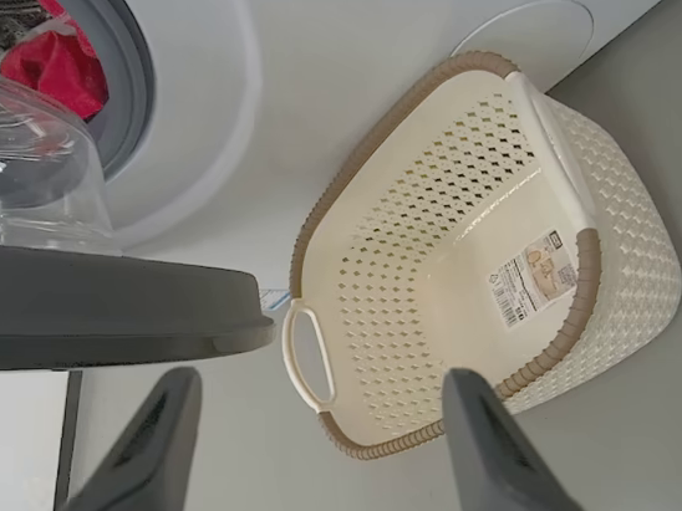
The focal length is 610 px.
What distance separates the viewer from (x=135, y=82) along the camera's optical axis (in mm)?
437

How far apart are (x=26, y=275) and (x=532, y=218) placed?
17.47 inches

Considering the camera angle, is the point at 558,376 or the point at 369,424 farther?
the point at 369,424

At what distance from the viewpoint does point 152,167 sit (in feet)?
1.737

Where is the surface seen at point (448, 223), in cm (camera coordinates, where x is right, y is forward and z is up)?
(10.2, 61.0, 2.9)

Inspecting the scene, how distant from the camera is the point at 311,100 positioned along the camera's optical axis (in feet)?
1.536

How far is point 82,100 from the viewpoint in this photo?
522 millimetres

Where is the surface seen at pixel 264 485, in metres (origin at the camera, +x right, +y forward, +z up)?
(-0.117, 0.895, -0.350)

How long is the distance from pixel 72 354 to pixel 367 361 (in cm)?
40.4

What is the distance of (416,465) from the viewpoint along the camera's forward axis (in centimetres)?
63.7

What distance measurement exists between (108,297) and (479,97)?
341 millimetres

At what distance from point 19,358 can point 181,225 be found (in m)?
0.404

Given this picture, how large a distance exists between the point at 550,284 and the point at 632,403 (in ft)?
0.382

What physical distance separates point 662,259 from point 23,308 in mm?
380

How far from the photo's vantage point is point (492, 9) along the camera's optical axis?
42.6 centimetres

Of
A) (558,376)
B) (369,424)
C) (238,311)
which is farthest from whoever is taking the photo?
(369,424)

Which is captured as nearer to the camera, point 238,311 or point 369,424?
point 238,311

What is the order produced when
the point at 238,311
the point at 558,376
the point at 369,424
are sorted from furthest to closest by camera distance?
the point at 369,424
the point at 558,376
the point at 238,311

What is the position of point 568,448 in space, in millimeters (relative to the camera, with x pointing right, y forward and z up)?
(185, 499, -159)

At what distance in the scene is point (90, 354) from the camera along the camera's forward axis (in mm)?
211

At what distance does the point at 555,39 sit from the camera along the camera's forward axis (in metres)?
0.467

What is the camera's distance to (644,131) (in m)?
0.482
